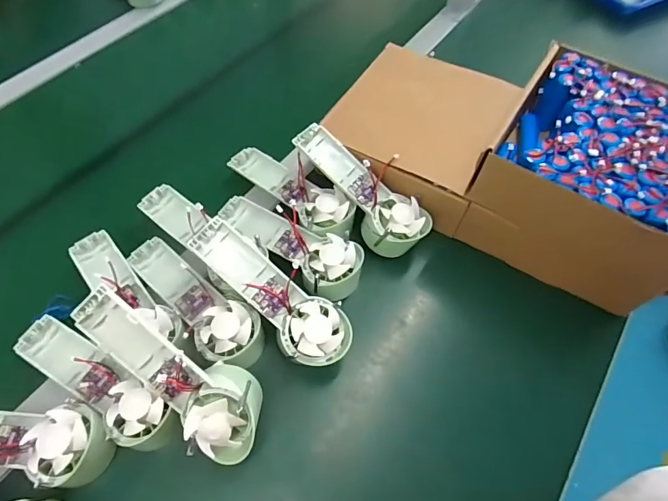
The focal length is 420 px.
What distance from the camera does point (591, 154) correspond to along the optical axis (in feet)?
1.284

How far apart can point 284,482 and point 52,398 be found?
23.2cm

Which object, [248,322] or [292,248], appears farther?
[292,248]

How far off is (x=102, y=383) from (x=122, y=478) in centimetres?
8.3

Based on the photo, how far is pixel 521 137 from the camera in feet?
1.594

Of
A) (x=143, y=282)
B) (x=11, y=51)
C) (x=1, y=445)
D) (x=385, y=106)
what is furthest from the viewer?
(x=11, y=51)

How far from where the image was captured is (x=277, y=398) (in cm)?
41.4

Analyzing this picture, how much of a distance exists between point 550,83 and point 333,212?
27.7 cm

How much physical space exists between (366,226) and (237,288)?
0.165 meters

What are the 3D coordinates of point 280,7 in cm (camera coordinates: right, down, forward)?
(-13.5, -61.3, 106.1)

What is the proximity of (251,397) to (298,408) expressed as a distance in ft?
0.264

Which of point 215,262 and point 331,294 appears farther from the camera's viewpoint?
point 331,294

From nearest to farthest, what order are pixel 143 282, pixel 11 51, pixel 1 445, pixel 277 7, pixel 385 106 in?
pixel 1 445, pixel 143 282, pixel 385 106, pixel 11 51, pixel 277 7

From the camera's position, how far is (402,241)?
46.2cm

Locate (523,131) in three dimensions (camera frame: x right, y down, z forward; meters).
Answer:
(0.214, -0.135, 0.487)

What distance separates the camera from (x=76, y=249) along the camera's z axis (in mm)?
439

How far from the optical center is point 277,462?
406 mm

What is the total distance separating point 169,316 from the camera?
15.72 inches

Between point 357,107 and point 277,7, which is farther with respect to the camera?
point 277,7

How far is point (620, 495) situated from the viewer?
0.270 m

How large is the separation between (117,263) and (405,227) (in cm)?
30.6

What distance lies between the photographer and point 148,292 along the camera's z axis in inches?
16.74

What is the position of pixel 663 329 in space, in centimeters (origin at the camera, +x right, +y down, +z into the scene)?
(92.3, 22.1, 122.1)
